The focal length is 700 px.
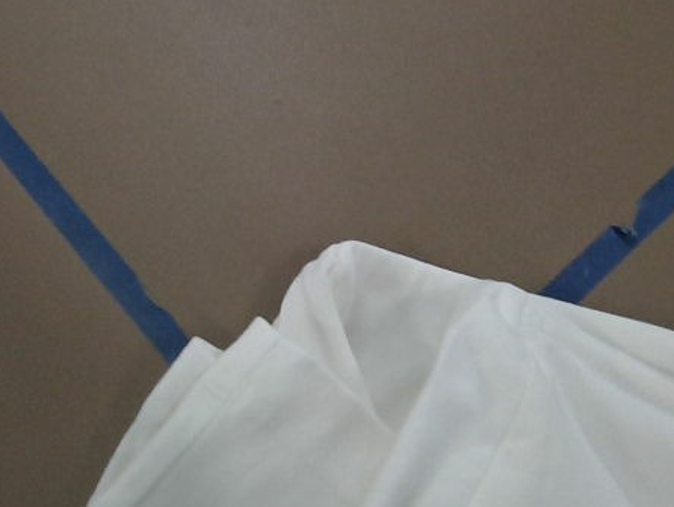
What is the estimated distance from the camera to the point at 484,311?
20.8 cm

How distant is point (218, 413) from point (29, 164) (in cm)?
10.7

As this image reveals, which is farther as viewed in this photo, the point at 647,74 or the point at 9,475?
the point at 647,74

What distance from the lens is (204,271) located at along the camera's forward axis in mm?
222

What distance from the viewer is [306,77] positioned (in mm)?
238

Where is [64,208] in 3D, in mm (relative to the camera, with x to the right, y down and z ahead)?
(-91, -15, 227)

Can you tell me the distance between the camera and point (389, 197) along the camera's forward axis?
0.745ft

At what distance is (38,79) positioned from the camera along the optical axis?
239mm

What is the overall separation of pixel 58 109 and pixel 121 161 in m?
0.03

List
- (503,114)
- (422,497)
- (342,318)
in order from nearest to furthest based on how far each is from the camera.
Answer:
(422,497) → (342,318) → (503,114)

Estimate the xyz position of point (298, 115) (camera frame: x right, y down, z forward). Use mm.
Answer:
(-13, -47, 235)

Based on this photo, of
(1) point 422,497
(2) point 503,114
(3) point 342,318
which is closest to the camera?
(1) point 422,497

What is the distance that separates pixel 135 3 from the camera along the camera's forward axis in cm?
24.7

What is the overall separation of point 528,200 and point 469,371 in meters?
0.06

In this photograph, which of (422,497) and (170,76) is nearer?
(422,497)

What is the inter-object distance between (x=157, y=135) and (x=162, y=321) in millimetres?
64

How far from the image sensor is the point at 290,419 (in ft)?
0.68

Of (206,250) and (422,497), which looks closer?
(422,497)

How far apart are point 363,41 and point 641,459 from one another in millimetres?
156

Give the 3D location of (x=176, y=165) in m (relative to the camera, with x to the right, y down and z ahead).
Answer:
(-0.054, -0.029, 0.231)

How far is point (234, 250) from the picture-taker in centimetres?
22.3

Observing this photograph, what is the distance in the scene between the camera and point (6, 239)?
224 millimetres

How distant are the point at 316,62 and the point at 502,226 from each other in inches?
3.30
